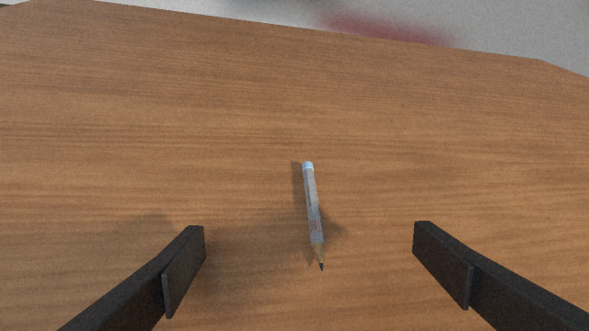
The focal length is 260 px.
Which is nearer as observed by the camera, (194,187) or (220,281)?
(220,281)

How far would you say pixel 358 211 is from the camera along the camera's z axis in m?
0.182

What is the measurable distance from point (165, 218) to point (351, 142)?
173mm

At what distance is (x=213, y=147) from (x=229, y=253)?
0.328 ft

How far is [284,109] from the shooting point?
285mm

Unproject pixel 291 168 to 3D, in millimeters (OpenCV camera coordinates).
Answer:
(-3, 3, 208)

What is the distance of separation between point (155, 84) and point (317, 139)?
190 millimetres

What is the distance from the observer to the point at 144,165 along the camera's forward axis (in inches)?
7.33

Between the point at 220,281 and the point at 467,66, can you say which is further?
the point at 467,66

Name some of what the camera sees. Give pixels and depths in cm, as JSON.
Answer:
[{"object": "pencil", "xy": [314, 213], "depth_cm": 16.3}]

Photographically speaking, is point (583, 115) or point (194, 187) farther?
point (583, 115)

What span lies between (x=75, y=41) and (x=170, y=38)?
125mm

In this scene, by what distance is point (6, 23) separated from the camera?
14.34 inches

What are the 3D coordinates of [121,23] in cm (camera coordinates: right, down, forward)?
(-29.4, -24.3, 44.5)

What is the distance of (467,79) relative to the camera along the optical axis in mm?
495

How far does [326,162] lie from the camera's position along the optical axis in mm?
221

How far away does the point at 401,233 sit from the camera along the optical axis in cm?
17.2

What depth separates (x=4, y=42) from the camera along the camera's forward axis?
1.026 ft
